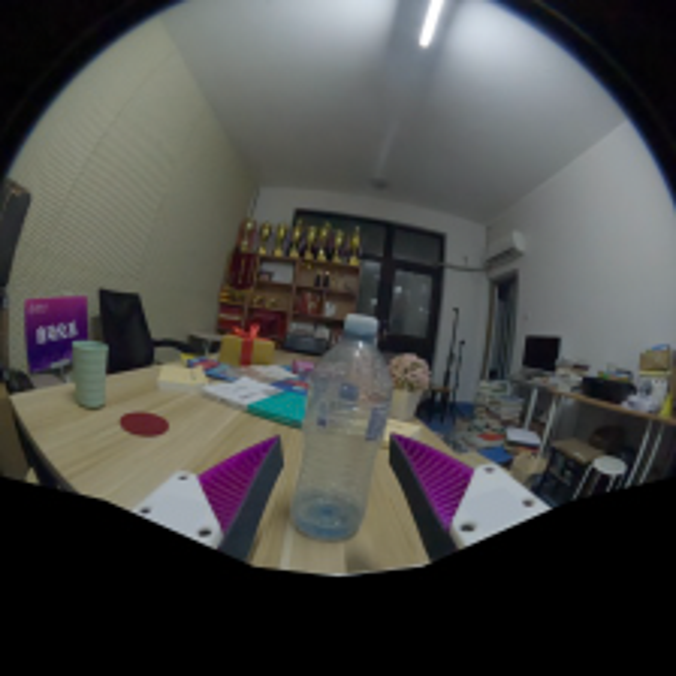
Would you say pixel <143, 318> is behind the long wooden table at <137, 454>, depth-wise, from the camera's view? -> yes
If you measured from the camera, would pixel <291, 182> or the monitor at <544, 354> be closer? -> monitor at <544, 354>
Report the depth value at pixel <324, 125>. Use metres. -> 2.077
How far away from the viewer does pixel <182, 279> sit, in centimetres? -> 234.6
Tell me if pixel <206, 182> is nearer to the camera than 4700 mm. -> yes
